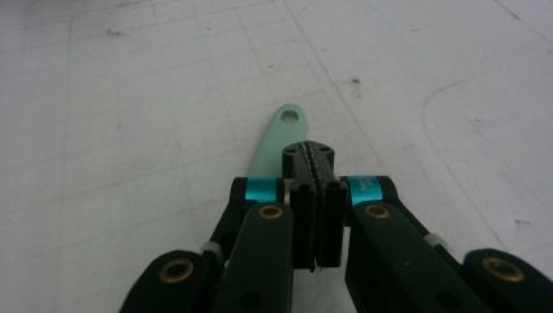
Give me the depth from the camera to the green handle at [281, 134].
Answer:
112 millimeters.
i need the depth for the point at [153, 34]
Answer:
160 millimeters.
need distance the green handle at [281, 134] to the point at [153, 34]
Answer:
106 millimeters.
